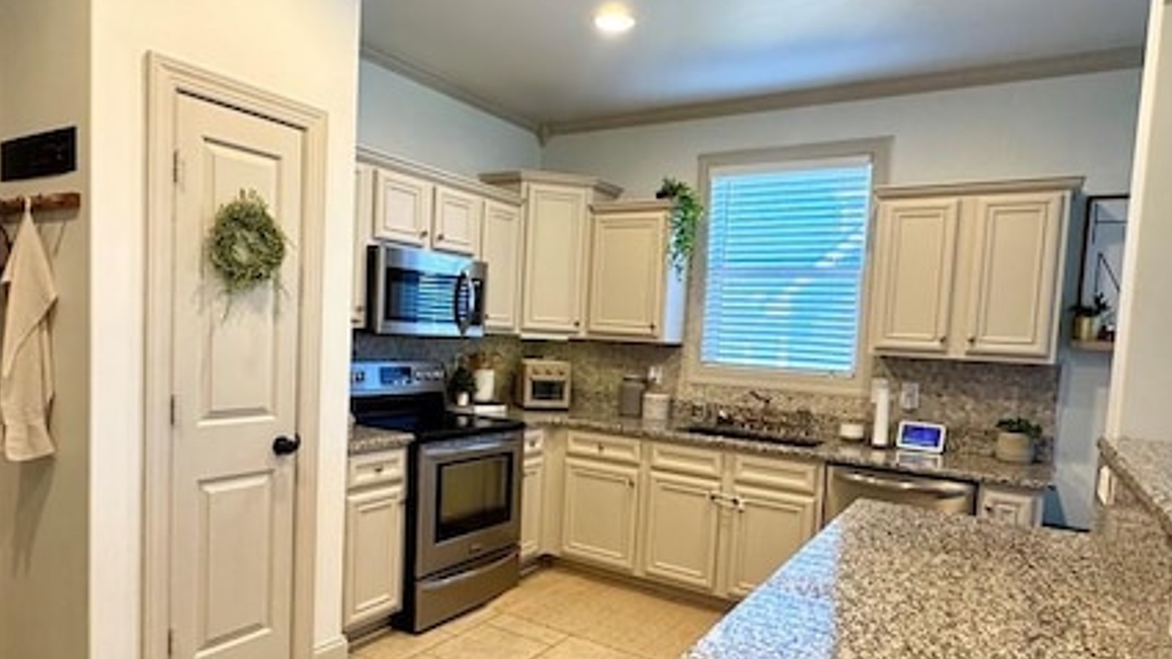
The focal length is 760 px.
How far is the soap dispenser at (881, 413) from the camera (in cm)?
386.4
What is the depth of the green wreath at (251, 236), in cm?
247.9
